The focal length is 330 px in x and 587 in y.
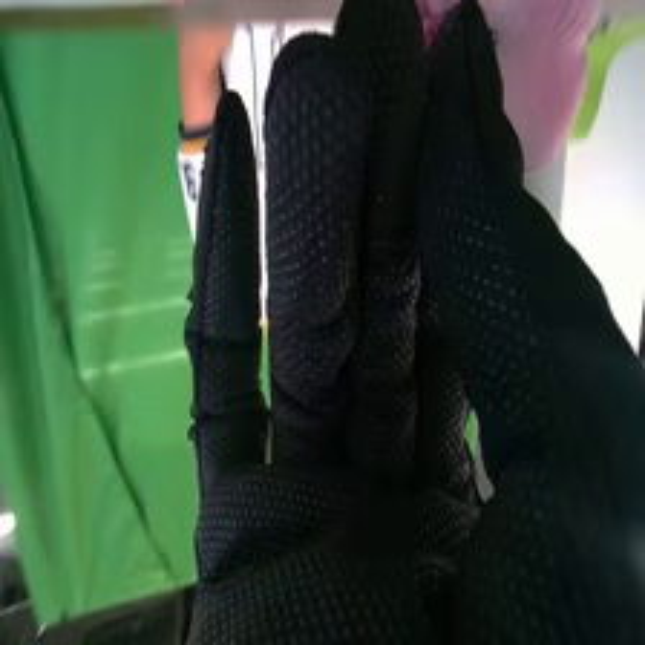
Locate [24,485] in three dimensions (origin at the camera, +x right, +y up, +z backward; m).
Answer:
(-0.960, -0.296, -1.029)

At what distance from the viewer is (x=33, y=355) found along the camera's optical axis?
96.5 centimetres

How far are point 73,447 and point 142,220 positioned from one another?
0.49 m

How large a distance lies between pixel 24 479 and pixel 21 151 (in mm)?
583

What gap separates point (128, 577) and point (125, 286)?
0.61 m

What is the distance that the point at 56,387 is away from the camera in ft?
3.27

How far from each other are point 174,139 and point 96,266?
0.31 meters

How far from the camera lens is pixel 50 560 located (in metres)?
1.09

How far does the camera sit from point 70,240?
0.93 m

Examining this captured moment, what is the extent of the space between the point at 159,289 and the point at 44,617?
0.78 meters

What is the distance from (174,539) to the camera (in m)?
1.18

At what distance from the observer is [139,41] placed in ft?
3.00

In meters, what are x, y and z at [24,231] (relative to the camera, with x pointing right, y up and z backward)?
(-0.837, 0.138, -0.897)

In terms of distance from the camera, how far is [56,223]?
3.000ft

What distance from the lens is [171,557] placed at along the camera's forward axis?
3.907 feet

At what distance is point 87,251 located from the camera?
94.7cm

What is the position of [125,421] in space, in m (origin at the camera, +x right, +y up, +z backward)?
(-0.657, -0.188, -1.059)

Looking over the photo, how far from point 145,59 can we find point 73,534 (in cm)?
90.9
